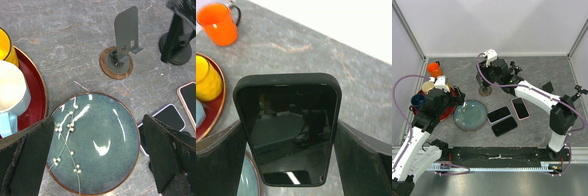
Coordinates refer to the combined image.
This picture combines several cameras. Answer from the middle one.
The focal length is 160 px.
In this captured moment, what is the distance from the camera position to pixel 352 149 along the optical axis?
0.314 ft

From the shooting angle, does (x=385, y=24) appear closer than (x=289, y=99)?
No

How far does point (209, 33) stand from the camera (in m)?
0.443

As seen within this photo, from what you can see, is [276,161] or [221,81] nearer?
[276,161]

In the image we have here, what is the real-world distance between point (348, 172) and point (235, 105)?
0.090 metres

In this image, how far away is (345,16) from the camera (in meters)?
0.444

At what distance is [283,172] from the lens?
17.4 centimetres

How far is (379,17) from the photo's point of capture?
39.5cm

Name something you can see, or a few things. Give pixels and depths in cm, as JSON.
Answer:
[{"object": "phone", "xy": [287, 118], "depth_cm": 12.5}]

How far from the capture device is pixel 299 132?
0.441 feet

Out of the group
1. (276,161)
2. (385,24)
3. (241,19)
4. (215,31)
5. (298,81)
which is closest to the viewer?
(298,81)

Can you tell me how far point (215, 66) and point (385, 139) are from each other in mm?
470

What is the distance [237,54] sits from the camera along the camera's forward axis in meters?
0.478

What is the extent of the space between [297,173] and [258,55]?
38.1 cm

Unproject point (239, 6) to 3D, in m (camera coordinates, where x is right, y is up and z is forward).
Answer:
(-0.195, 0.326, 0.565)

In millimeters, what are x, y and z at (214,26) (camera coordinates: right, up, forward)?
(-212, 190, 419)

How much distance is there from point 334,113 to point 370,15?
1.294 ft

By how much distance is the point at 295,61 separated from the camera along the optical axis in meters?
0.460
